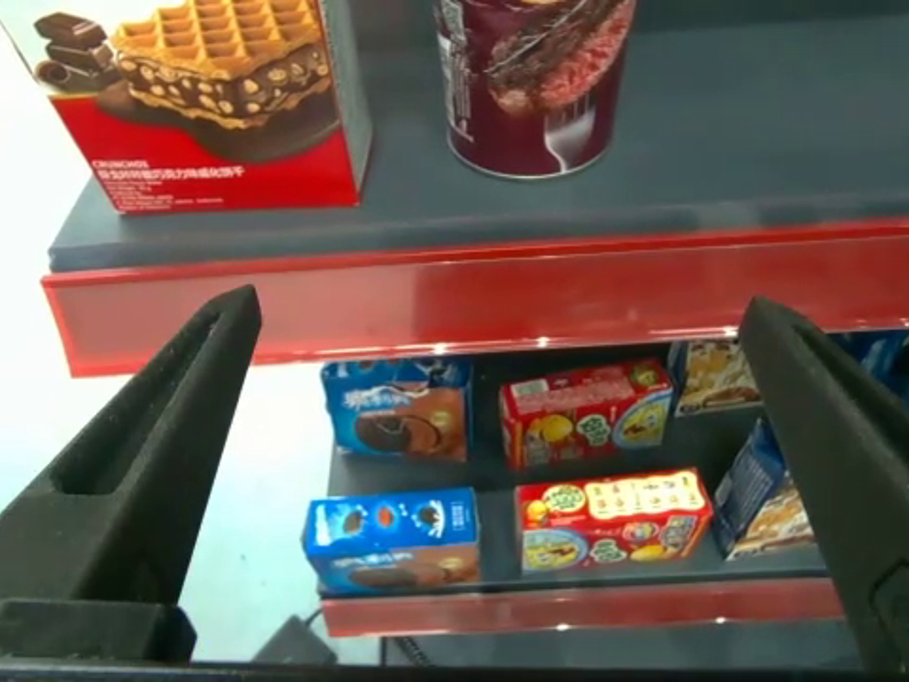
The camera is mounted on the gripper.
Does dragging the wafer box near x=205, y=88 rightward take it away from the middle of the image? no
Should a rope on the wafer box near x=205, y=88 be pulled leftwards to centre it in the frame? no
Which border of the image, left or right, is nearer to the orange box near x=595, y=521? right
